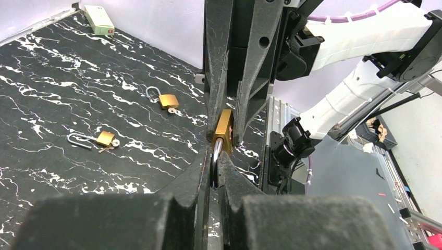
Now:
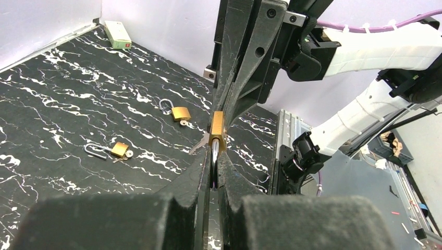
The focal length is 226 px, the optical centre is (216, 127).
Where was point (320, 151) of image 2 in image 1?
[311, 136]
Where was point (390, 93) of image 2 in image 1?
[378, 74]
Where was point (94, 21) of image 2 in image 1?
[73, 5]
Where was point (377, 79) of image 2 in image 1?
[364, 60]
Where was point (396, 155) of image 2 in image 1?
[381, 141]
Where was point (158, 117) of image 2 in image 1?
[145, 106]
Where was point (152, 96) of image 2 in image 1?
[139, 84]
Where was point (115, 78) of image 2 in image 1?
[98, 66]
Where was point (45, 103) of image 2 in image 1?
[22, 92]
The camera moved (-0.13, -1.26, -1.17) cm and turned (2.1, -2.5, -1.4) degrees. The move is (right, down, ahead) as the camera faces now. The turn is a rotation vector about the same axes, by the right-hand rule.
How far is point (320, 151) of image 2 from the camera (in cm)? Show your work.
Match in image 1: (311, 136)
Lens distortion: small
Corrected for the turn = (311, 136) rotated by (-2.1, 2.5, 1.4) degrees = (323, 147)
Disparity in y = 147 - 151 = -4 px, too small to triangulate
Depth by eye ≈ 53.1 cm
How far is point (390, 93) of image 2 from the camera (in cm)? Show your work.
Match in image 1: (378, 74)
Lens distortion: small
Corrected for the turn = (378, 74) rotated by (-2.1, 2.5, 1.4) degrees = (393, 85)
Disparity in y = 85 - 93 = -8 px, too small to triangulate
Depth by eye ≈ 41.7 cm
